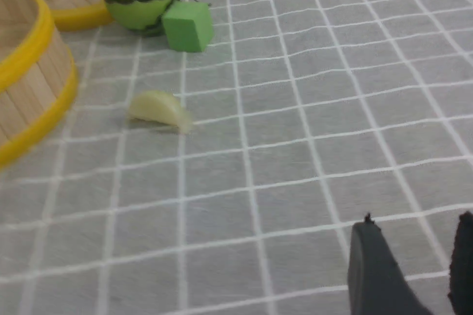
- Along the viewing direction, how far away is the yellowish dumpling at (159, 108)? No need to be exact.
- About 35 centimeters.
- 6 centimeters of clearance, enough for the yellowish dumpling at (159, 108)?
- Yes.
